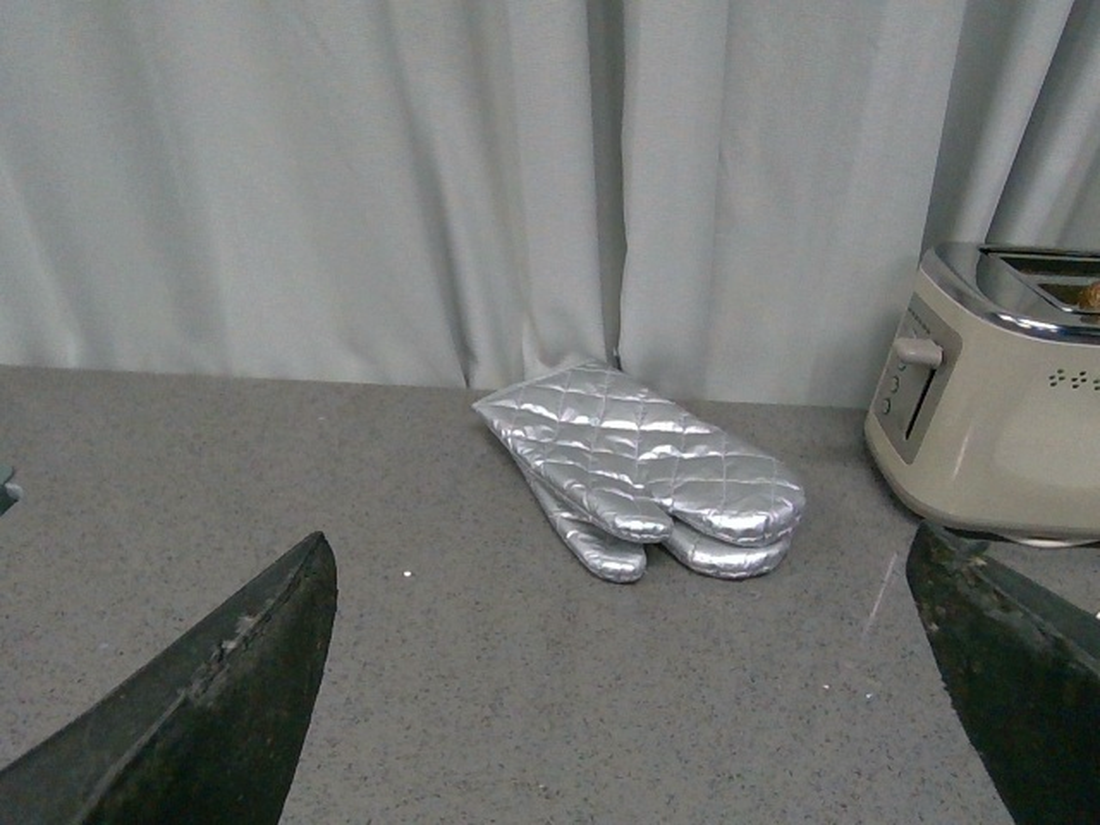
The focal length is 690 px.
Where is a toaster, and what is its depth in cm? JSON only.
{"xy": [983, 416], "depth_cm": 47.5}
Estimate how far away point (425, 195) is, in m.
0.610
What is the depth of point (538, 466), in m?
0.542
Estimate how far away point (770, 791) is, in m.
0.361
